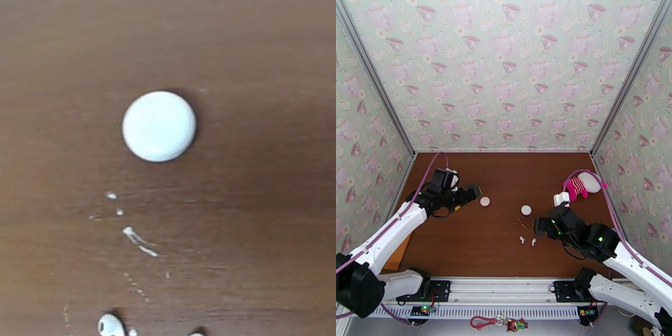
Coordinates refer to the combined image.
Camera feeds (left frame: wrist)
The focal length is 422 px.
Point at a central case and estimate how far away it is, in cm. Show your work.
Position in the image: (159, 127)
Endpoints: (121, 126), (196, 126)
Apparent size = 196 − 121 = 75 px
Physical size ≈ 5.2 cm
Distance = focal length × physical size / apparent size = 422 × 5.2 / 75 = 29.3 cm
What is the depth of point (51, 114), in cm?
31.9
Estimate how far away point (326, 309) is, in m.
0.25
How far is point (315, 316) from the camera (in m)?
0.25
